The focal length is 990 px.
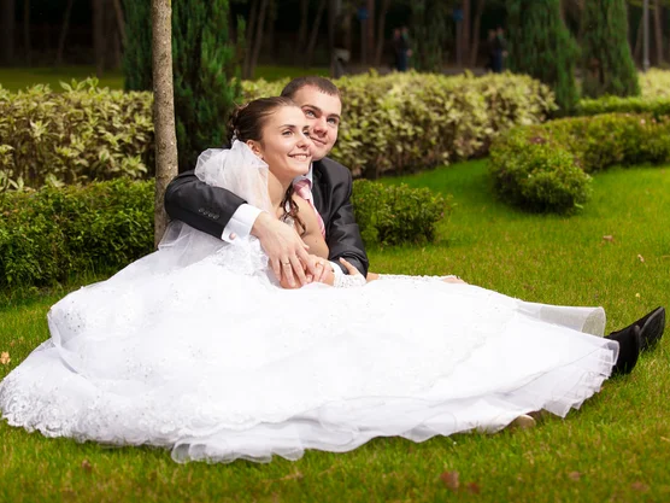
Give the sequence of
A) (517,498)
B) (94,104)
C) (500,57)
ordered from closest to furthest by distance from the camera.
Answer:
(517,498) < (94,104) < (500,57)

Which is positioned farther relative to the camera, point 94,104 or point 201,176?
point 94,104

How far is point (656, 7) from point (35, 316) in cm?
4976

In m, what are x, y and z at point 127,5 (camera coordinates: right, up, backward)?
(-2.24, 2.65, -10.70)

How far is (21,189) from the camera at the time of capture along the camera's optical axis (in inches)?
344

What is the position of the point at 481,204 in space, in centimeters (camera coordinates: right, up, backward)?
(175, 56, -1187)

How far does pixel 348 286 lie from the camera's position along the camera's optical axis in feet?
16.2

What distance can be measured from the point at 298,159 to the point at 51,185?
4.70m

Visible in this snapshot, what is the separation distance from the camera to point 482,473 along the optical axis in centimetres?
389

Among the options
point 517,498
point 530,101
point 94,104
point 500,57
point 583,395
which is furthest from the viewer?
point 500,57

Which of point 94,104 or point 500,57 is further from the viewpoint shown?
point 500,57

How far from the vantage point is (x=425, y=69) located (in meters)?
19.7

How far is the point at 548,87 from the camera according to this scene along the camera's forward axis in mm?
17301

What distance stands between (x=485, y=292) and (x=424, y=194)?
485 centimetres

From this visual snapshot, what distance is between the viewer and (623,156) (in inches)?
560

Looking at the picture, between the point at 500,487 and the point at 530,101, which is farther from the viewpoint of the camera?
the point at 530,101

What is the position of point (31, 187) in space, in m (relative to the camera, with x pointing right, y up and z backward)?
(-2.91, 0.61, -9.56)

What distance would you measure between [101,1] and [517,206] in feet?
75.4

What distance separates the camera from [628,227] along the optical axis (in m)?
10.3

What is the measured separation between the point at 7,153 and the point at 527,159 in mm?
5670

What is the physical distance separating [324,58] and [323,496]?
4296 cm

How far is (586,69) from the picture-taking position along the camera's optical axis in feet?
65.1

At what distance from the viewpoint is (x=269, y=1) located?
4233 cm
